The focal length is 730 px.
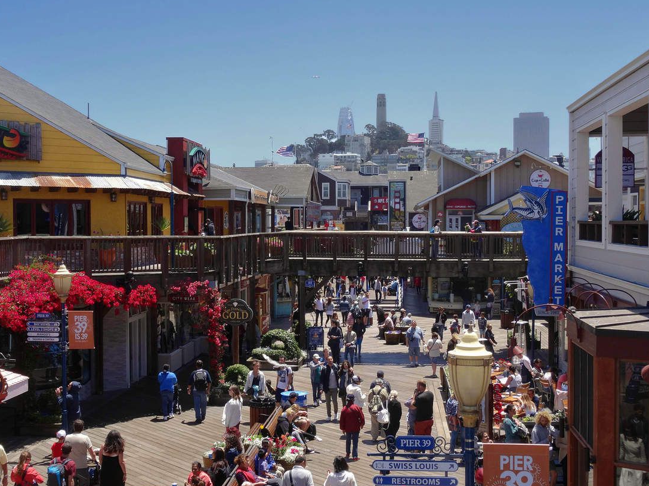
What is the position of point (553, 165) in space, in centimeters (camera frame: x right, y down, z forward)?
(1193, -405, 3805)

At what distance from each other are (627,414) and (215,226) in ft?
84.3

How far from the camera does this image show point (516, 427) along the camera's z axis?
44.3ft

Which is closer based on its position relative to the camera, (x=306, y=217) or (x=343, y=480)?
(x=343, y=480)

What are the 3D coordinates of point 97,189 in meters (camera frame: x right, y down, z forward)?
(-6.63, -1.56, 21.22)

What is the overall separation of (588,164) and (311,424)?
9.45 meters

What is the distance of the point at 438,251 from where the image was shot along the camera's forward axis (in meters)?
26.8

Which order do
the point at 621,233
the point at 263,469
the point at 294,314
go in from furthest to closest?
the point at 294,314, the point at 621,233, the point at 263,469

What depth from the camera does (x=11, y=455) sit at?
48.2ft

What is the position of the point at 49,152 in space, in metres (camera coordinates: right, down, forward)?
(-7.97, -2.62, 21.08)

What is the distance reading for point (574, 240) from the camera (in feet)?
59.6

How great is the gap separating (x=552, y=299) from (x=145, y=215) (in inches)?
541

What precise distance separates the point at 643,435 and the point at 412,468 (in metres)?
2.74

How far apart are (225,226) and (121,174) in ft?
38.0

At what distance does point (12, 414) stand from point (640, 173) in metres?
20.0

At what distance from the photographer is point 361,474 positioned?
13.9 m

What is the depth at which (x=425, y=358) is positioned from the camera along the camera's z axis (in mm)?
26422

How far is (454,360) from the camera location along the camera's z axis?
721 centimetres

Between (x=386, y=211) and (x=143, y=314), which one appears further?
(x=386, y=211)

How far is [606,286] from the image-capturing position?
50.2 ft

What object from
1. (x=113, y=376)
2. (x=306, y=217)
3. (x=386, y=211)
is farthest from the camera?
(x=386, y=211)

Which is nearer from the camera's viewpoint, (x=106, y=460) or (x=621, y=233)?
(x=106, y=460)

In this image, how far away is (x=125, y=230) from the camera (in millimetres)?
22338
